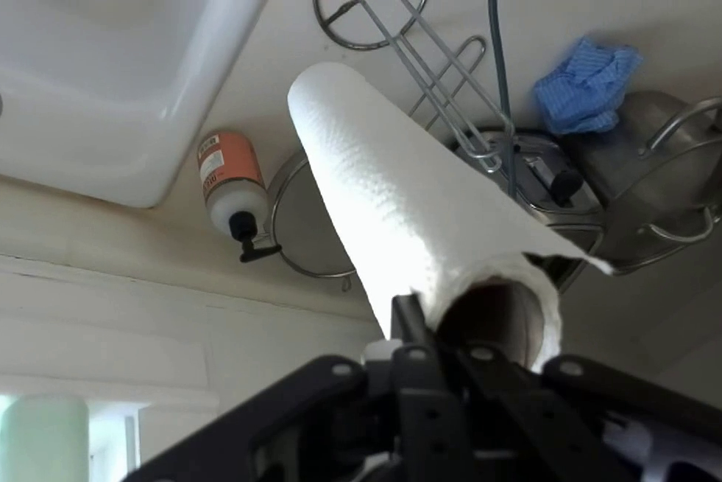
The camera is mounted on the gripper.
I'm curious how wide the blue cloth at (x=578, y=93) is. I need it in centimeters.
I'd estimate 9.4 cm.
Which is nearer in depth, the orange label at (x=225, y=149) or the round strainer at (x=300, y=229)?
The orange label, it seems.
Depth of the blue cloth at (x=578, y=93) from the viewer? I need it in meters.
Around 0.669 m.
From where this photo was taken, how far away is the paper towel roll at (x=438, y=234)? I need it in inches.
It's about 6.3 in away.
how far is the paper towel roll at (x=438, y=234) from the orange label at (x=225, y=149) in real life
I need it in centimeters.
Straight line: 46.0 cm.
